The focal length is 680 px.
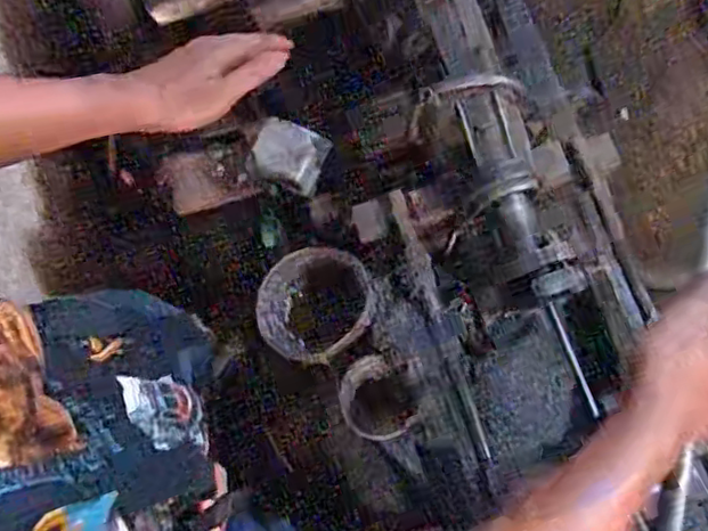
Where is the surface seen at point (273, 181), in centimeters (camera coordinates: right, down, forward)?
(-9.2, -9.6, 77.6)

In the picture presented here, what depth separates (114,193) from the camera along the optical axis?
745mm

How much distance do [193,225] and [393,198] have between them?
0.743ft

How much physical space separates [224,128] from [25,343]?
0.456 meters

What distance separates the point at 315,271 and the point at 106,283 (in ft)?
0.726

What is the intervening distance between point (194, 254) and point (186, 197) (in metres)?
0.064

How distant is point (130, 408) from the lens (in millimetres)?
461

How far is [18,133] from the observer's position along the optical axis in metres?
0.470

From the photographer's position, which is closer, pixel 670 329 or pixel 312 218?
pixel 670 329

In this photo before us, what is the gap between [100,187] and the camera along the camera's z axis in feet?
2.428

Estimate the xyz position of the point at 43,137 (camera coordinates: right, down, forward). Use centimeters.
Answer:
(-21.4, -8.9, 48.1)

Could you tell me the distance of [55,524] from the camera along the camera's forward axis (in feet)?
1.019

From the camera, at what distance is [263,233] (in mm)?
777

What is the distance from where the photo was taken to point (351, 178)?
2.537 feet

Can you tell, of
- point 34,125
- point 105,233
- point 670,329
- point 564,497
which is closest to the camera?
point 564,497

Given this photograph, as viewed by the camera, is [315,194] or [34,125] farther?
[315,194]

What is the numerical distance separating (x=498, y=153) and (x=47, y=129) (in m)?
0.450

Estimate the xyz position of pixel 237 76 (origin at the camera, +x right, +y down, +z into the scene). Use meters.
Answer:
(-0.093, -0.151, 0.545)

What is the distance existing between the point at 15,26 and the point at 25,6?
4.2cm

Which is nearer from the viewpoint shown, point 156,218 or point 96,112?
point 96,112

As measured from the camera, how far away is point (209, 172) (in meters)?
0.763

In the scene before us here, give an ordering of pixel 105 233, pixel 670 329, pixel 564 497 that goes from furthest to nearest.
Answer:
pixel 105 233, pixel 670 329, pixel 564 497

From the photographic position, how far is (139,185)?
2.461ft
